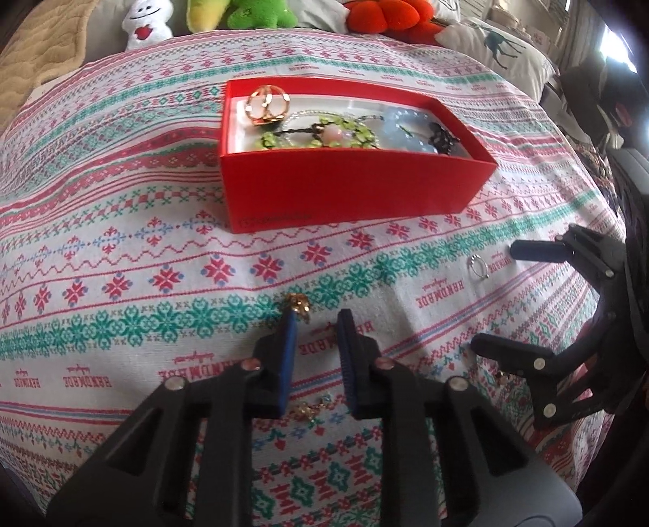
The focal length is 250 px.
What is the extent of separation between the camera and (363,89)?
160mm

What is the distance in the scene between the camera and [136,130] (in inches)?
6.08

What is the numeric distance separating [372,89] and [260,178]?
13.0cm

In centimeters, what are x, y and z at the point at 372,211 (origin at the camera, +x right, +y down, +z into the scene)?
(3.6, -2.8, 15.1)

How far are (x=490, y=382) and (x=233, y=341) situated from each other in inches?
5.81

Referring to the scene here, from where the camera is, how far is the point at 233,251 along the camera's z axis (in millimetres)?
132

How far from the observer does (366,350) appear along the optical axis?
93mm

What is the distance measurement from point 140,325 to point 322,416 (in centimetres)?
9.2

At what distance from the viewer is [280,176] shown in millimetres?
110

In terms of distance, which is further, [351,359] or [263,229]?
[263,229]

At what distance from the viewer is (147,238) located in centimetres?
11.6

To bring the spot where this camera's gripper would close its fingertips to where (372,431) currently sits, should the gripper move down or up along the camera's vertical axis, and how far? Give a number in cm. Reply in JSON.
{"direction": "down", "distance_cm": 4.6}

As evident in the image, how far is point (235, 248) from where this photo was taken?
0.439 ft

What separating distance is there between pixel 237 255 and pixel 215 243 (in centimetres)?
1.4

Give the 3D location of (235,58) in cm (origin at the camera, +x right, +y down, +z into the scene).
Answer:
(-10.7, -26.9, 24.8)

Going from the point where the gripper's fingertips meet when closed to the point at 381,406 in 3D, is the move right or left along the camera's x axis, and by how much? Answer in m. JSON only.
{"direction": "right", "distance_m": 0.022}

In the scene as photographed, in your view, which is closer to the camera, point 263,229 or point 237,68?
point 263,229

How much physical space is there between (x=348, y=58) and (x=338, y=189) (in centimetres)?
31.7

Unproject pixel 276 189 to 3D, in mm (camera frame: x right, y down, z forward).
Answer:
(-18, -32, 118)

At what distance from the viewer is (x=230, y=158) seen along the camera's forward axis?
94 millimetres

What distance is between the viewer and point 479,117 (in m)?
0.31

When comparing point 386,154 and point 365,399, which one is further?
point 386,154

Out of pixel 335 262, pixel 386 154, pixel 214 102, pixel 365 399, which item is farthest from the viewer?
pixel 214 102

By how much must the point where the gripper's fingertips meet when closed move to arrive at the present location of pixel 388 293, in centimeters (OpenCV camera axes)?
(4.1, -1.4, 0.0)

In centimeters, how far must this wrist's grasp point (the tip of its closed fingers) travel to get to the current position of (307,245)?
4.2

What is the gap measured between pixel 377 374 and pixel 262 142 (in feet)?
0.41

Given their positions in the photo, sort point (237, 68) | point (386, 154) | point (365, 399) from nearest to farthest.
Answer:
1. point (365, 399)
2. point (386, 154)
3. point (237, 68)
